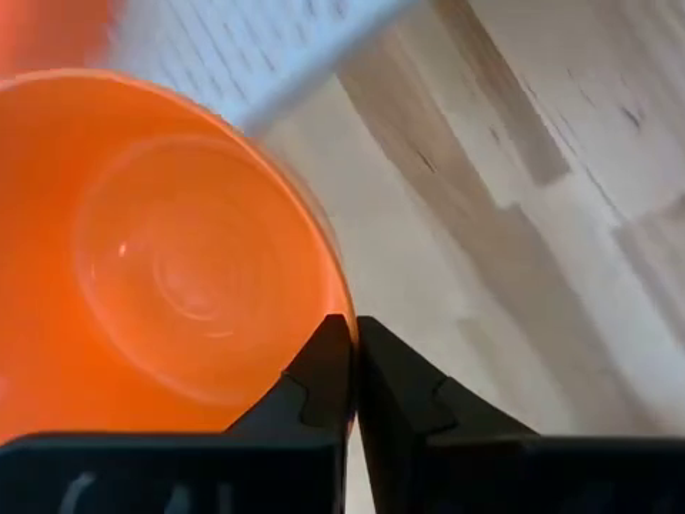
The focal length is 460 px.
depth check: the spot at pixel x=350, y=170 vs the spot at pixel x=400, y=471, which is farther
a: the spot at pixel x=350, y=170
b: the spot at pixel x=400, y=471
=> a
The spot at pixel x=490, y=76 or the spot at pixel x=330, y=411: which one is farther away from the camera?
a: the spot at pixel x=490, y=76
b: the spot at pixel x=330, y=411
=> a
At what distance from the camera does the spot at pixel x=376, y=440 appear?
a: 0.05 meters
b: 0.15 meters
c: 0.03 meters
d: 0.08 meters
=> d
